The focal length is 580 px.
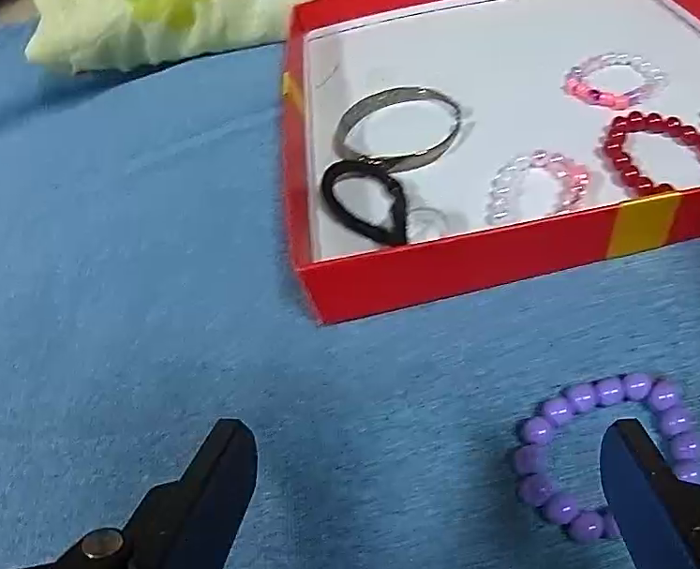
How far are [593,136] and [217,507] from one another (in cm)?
23.3

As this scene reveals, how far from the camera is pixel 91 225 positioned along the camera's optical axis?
11.96 inches

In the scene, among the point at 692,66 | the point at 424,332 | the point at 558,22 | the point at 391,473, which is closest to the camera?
the point at 391,473

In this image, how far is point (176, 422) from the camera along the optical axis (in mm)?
204

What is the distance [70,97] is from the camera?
1.478ft

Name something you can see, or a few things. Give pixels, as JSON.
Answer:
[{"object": "purple bead bracelet", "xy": [566, 441]}]

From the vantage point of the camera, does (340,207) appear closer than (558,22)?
Yes

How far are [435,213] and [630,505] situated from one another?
16.2cm

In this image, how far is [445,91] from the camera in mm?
297

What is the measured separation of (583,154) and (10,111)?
0.490 m

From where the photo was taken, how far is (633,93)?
257 millimetres

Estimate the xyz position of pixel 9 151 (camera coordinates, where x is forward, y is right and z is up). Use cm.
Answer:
(41.6, -29.0, 10.9)

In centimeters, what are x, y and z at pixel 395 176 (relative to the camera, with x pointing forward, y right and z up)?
(26.0, 2.1, 4.9)

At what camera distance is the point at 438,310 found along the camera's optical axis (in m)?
0.209

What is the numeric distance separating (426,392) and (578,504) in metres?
0.063

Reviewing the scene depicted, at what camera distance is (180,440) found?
0.198m

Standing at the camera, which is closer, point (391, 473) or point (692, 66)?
point (391, 473)

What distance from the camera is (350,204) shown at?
0.252 meters
